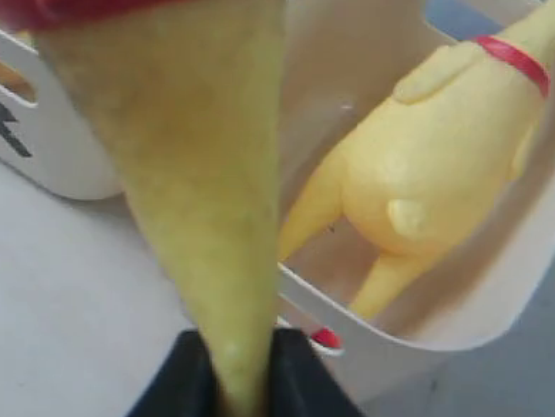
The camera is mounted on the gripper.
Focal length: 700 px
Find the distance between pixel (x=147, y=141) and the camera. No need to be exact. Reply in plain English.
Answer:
Depth: 90 mm.
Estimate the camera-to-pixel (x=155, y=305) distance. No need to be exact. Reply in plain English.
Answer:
Maybe 423 mm.
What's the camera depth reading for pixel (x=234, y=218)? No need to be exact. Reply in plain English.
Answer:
It's roughly 95 mm from the lens.
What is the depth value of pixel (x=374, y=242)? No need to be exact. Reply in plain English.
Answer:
393 mm, roughly.
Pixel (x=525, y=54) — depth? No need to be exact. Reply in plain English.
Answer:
Roughly 385 mm.
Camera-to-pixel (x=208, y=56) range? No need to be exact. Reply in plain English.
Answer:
Close to 85 mm.
